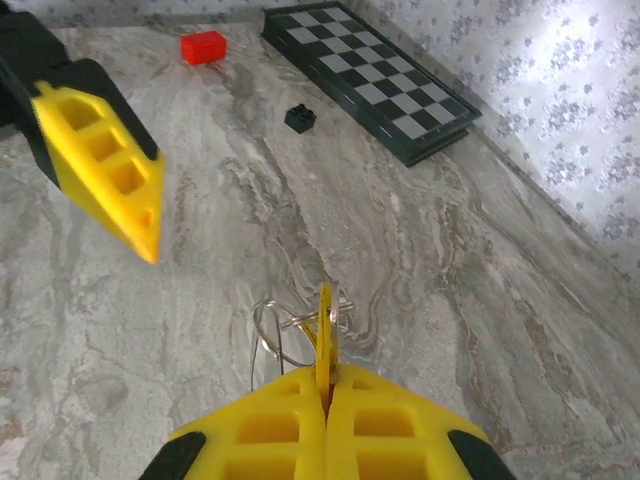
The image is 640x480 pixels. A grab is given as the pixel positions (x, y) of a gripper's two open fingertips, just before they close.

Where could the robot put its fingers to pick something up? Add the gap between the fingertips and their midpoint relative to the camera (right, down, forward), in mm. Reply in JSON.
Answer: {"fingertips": [[274, 119], [323, 123]], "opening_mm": 73, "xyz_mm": [-31, -167, 548]}

